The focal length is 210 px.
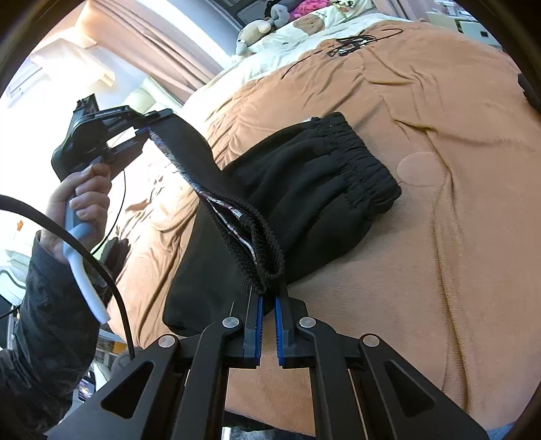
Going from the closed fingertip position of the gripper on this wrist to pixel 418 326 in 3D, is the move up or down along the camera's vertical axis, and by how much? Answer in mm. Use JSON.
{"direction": "down", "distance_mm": 33}

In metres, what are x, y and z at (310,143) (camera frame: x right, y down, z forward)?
(0.045, -0.097, 0.221)

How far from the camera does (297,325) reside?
8.2 cm

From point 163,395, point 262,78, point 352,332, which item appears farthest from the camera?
point 262,78

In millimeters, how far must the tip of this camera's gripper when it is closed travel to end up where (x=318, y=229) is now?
84

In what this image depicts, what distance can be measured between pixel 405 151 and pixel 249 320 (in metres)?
0.247

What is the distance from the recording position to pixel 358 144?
0.199 metres

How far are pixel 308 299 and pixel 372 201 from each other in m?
0.107

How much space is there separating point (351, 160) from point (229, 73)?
1331 mm

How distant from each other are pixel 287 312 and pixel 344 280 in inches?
4.42

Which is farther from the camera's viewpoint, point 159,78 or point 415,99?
point 159,78

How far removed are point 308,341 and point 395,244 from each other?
13.8cm

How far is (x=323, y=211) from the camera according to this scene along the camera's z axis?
19.1 centimetres

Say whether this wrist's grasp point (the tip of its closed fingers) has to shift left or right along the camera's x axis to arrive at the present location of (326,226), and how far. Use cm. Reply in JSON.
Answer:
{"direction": "right", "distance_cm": 4.9}

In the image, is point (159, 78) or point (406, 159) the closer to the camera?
point (406, 159)

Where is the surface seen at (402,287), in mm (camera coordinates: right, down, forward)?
(107, 44, 147)

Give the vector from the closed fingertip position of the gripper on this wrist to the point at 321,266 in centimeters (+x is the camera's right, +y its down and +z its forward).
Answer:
(4.9, -0.4, 7.7)

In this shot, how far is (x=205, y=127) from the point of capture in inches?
34.56

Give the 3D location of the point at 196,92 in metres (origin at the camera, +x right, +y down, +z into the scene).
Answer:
(-0.528, -1.007, 1.263)

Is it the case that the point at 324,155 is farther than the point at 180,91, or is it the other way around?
the point at 180,91

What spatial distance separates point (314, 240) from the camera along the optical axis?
0.634 feet

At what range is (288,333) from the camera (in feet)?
0.255

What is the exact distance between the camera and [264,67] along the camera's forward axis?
75.6 cm

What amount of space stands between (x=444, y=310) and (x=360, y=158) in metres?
0.157

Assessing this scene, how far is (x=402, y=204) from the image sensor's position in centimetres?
18.2

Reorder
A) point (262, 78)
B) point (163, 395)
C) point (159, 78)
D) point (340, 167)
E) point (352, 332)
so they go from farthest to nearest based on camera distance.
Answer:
point (159, 78) → point (262, 78) → point (340, 167) → point (352, 332) → point (163, 395)

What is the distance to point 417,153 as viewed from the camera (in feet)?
0.642
